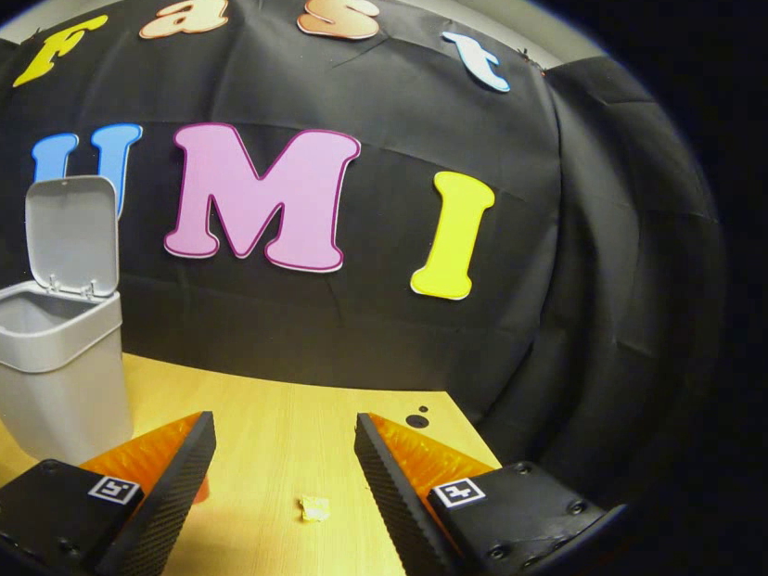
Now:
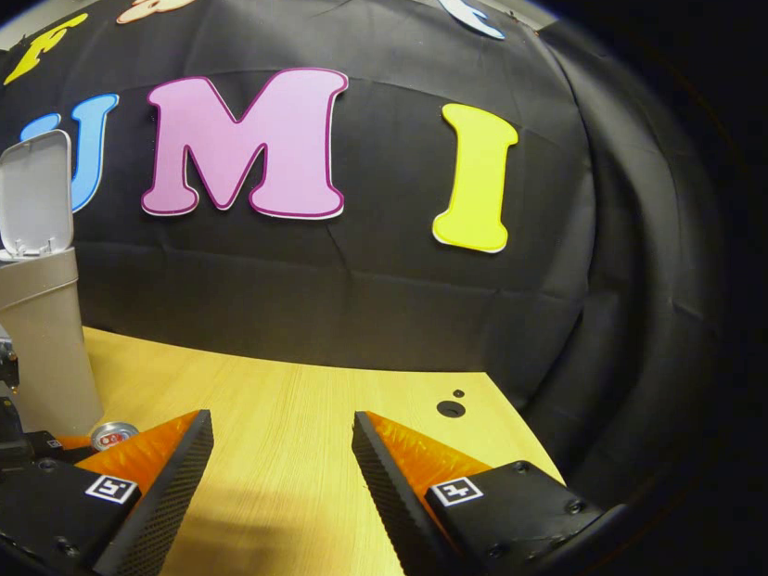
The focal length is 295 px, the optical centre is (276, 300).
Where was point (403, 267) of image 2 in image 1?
[384, 310]
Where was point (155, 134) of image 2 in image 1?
[180, 178]
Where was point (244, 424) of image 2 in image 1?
[255, 435]
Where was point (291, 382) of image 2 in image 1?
[287, 399]
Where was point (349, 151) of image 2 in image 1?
[352, 212]
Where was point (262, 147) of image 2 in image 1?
[279, 205]
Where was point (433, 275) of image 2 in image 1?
[408, 317]
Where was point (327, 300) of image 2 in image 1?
[320, 334]
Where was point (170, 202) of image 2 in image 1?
[191, 245]
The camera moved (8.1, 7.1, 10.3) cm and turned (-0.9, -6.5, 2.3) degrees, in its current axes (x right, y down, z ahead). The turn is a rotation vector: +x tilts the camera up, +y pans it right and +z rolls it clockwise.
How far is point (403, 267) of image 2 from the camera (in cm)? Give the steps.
In image 1: (384, 310)
Lens distortion: too large to triangulate
Estimated depth ~ 48.3 cm
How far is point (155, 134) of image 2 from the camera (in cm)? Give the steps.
In image 1: (180, 178)
Lens distortion: too large to triangulate
Estimated depth ~ 43.2 cm
